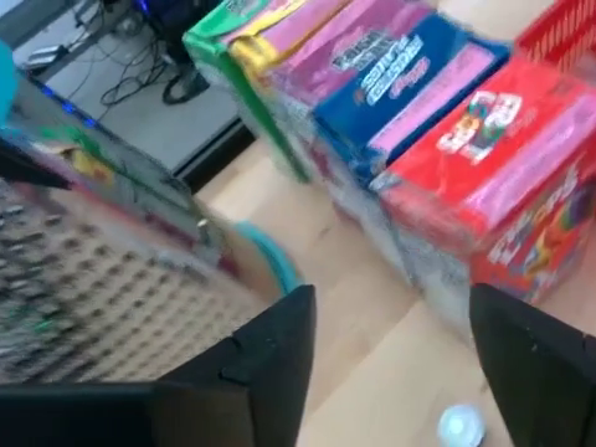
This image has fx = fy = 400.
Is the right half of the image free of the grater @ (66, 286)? yes
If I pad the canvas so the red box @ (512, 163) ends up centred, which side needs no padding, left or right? left
